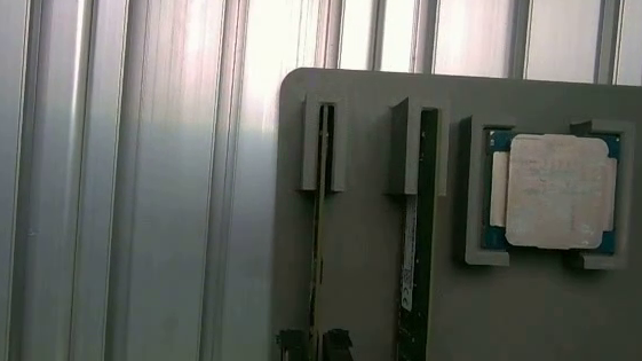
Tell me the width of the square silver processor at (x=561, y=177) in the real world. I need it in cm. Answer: 4.6 centimetres
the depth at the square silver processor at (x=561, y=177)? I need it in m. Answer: 0.170 metres
